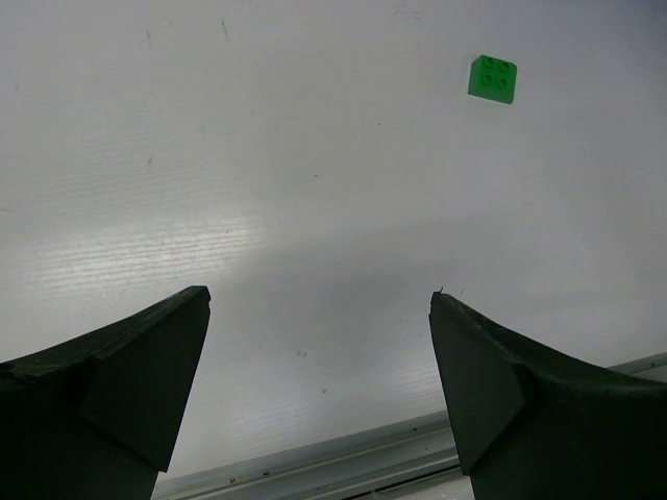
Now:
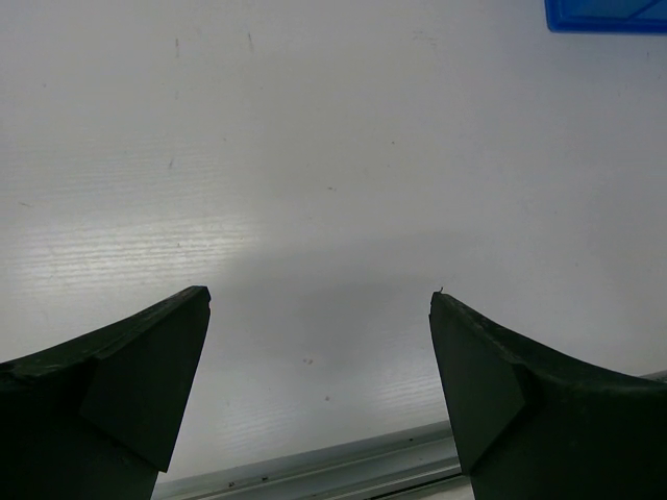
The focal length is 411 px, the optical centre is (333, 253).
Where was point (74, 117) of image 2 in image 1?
[49, 118]
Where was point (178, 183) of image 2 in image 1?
[159, 180]
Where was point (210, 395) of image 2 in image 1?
[204, 392]
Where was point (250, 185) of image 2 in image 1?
[233, 177]
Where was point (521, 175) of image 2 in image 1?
[519, 149]
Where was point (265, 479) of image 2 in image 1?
[266, 474]
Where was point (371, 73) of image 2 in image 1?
[353, 52]
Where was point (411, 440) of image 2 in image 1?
[414, 429]
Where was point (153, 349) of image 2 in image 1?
on the gripper
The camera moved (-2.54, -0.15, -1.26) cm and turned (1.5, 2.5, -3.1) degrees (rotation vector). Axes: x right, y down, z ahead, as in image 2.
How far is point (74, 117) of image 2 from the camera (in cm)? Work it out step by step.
In image 1: (49, 118)
Lens distortion: small
Without the rotation = (49, 118) rotated by (-1.5, -2.5, 3.1) degrees = (32, 110)
Parallax in x = 32 - 74 = -42 px
Pixels from centre = 32 - 333 = -301 px
Depth = (focal length × move right - pixels from centre × move ahead) / parallax = (411 × (-2.54) - (-301) × (-1.26)) / (-42) = (-1043.94 - 379.26) / (-42) = -1423.2 / (-42) = 33.9 cm
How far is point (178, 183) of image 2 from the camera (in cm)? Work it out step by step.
In image 1: (159, 180)
Lens distortion: small
Without the rotation = (159, 180) rotated by (-1.5, -2.5, 3.1) degrees = (142, 180)
Parallax in x = 142 - 178 = -36 px
Pixels from centre = 142 - 333 = -191 px
Depth = (focal length × move right - pixels from centre × move ahead) / parallax = (411 × (-2.54) - (-191) × (-1.26)) / (-36) = (-1043.94 - 240.66) / (-36) = -1284.6 / (-36) = 35.7 cm
